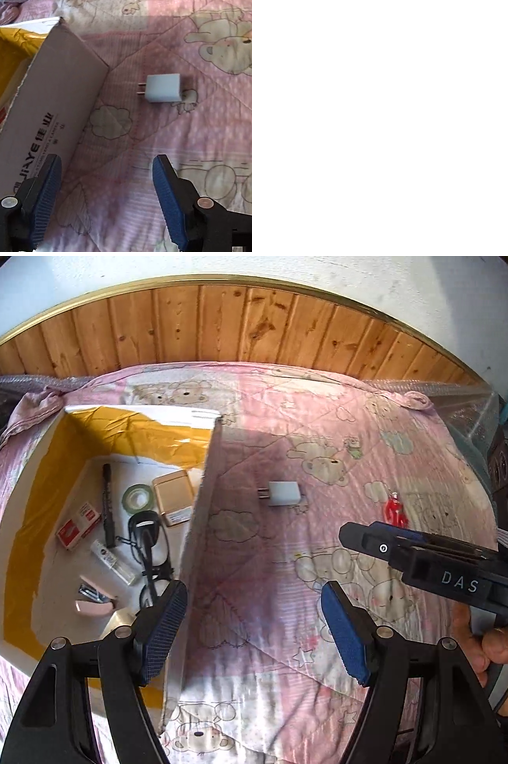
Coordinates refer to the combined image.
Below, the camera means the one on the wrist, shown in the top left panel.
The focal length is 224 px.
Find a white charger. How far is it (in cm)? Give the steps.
Pixel: (162, 88)
Edges: (158, 74), (159, 102)
Size in pixels = √((159 − 158)² + (102 − 74)²) = 28 px
Real size ≈ 3.4 cm
Distance from the camera = focal length × real size ÷ size in pixels = 224 × 3.4 ÷ 28 = 27.2 cm
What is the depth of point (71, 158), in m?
0.30
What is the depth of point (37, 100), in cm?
23.6
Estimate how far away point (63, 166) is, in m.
0.29
